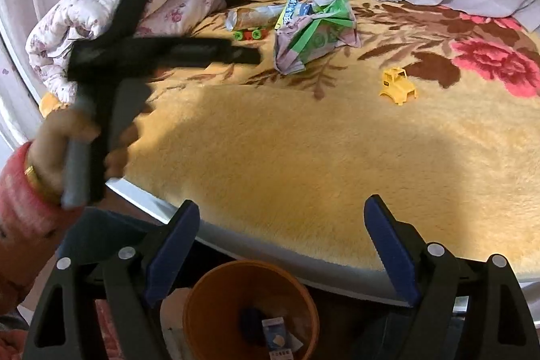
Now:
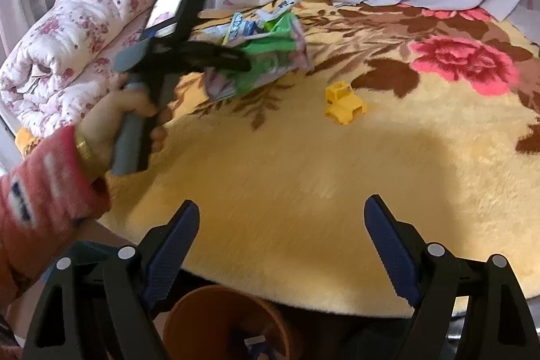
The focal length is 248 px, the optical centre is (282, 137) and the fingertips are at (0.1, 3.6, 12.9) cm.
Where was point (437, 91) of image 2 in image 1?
[476, 86]
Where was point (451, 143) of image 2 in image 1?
[491, 130]
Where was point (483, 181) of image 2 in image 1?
[518, 163]
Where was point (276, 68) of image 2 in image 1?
[325, 45]
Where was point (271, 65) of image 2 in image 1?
[322, 42]
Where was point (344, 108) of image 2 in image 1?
[400, 90]
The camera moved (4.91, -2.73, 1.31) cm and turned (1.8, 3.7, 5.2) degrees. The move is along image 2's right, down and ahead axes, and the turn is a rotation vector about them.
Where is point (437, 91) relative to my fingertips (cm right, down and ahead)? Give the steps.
In image 1: (476, 86)
Lens distortion: too large to triangulate
Depth by eye ≈ 27.6 cm
Right of the camera ≈ 20.6 cm
Down from the camera ≈ -6.1 cm
From the fingertips = (right, down, depth) - fingertips = (20.6, -6.1, 27.6) - (0.1, 3.6, 12.9) = (20.5, -9.7, 14.7) cm
Between the fingers? no
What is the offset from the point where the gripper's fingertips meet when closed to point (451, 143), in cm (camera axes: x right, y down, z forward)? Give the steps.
In image 1: (491, 130)
Lens distortion: too large to triangulate
Depth by eye ≈ 19.8 cm
Right of the camera ≈ 16.4 cm
Down from the camera ≈ 0.6 cm
From the fingertips = (right, down, depth) - fingertips = (16.4, 0.6, 19.8) - (0.1, 3.6, 12.9) = (16.3, -3.0, 6.9) cm
Between the fingers? no
